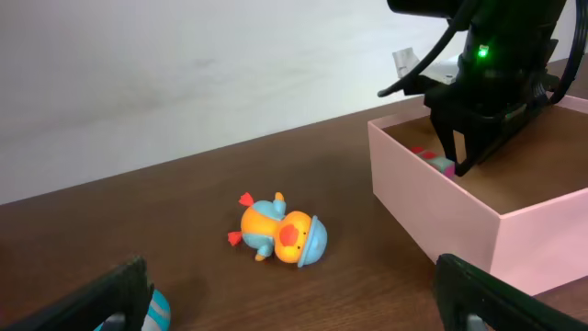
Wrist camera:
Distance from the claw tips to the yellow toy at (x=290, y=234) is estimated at 19.8 cm.
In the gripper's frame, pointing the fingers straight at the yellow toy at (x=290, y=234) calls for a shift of 0.4 cm left and 11.6 cm down.
